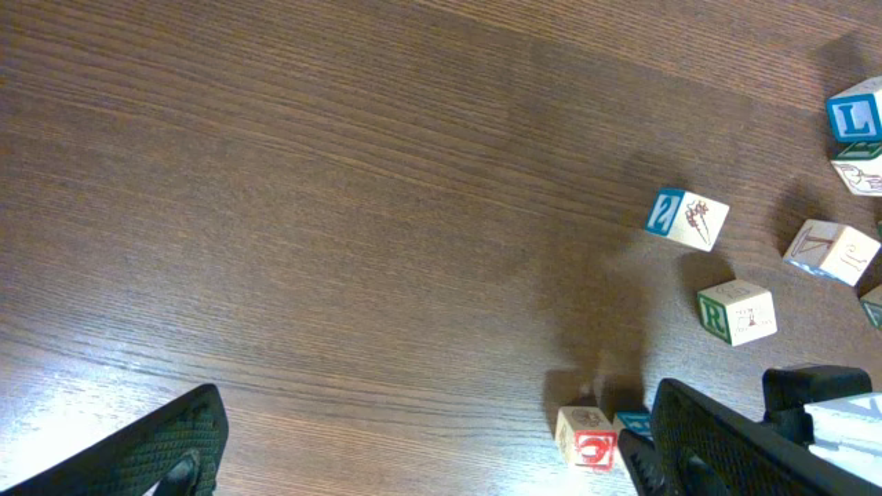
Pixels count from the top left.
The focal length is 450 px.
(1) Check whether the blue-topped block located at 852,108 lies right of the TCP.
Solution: yes
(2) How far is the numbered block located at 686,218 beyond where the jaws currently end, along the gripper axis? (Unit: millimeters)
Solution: 179mm
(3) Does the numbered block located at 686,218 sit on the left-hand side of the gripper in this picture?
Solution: no
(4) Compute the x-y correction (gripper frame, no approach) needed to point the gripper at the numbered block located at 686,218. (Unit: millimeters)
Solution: right by 148mm / down by 29mm
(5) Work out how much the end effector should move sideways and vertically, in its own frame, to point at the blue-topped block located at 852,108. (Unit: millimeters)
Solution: right by 257mm / up by 30mm
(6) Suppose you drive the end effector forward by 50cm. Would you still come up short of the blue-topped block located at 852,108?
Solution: no
